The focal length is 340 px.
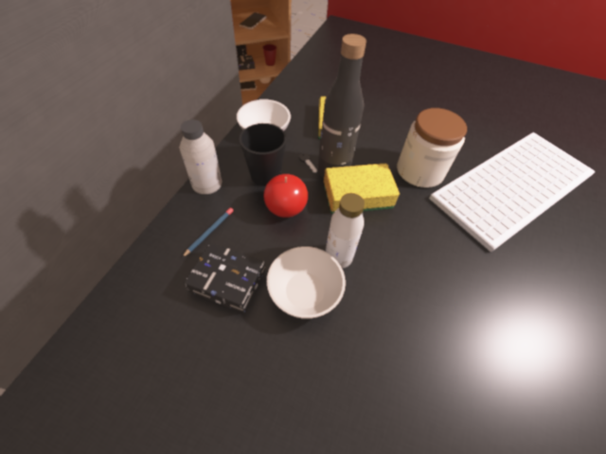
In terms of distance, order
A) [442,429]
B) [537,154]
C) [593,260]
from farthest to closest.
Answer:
[537,154] > [593,260] > [442,429]

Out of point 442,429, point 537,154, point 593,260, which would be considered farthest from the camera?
point 537,154

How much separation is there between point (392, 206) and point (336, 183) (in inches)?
4.09

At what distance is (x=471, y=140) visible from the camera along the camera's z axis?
687 mm

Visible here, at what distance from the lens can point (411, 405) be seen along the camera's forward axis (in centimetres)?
40.4

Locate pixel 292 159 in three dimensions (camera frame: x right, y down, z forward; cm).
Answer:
(-2.0, -12.6, 63.5)

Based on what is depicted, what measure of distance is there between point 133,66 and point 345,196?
0.714 metres

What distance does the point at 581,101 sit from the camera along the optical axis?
783 millimetres

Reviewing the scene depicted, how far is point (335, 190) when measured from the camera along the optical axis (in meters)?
0.544

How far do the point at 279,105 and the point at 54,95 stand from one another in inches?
17.64

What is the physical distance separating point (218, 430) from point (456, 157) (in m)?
0.600

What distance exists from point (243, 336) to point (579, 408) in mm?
417

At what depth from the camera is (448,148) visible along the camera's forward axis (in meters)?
0.532

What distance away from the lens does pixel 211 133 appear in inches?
49.69

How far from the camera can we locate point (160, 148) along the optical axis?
1027 millimetres

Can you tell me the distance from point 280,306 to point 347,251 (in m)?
0.117

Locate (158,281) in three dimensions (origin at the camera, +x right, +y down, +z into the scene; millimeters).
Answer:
(-204, 77, 482)

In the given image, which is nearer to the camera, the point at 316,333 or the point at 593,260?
the point at 316,333

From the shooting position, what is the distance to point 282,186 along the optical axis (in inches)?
20.16

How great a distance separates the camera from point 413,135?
54.9 centimetres

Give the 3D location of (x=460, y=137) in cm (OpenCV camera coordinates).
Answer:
(24.2, -13.7, 52.4)

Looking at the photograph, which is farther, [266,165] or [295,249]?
[266,165]

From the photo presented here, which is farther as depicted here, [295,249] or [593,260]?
[593,260]
